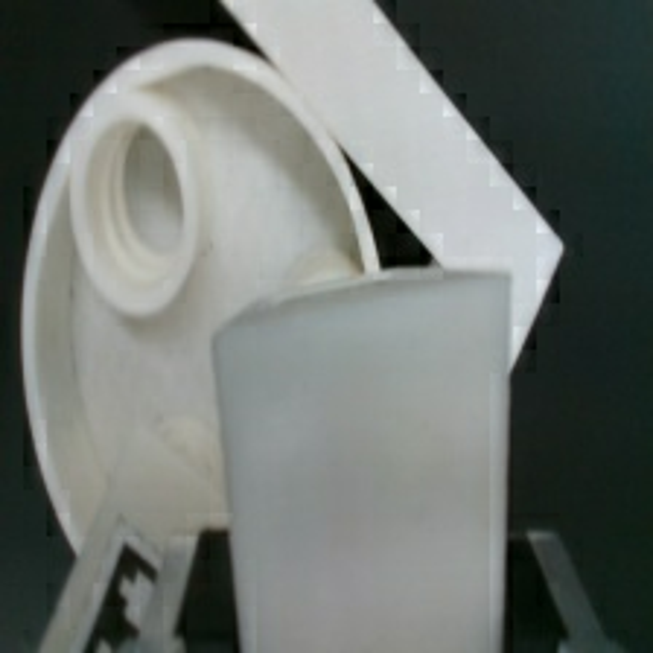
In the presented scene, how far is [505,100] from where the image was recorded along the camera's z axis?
0.479ft

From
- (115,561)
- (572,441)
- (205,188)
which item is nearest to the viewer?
(115,561)

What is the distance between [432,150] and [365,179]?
0.032 metres

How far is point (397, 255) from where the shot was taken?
153mm

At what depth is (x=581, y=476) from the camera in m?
0.169

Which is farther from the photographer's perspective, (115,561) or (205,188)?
(205,188)

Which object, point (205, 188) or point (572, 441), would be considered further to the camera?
point (572, 441)

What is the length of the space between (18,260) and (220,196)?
70 mm

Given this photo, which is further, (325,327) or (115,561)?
(115,561)

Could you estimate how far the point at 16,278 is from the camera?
15.4 centimetres

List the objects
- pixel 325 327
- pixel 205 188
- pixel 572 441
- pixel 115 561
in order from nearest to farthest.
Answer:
pixel 325 327
pixel 115 561
pixel 205 188
pixel 572 441

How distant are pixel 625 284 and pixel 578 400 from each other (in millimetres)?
27

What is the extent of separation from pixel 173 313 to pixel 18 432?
6.6 cm

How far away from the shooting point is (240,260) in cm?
14.6

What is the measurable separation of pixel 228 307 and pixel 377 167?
57mm

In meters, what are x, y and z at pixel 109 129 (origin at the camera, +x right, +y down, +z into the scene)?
(-0.060, -0.029, 0.126)

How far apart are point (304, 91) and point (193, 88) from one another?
3.7cm

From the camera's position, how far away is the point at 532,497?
170 millimetres

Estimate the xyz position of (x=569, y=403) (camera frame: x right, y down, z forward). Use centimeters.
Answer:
(8.5, 1.7, 16.4)

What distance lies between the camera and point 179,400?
154mm

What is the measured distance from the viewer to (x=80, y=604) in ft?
0.350

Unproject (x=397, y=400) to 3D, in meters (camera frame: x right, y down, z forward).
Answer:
(0.009, 0.006, 0.063)

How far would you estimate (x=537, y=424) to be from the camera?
0.166m
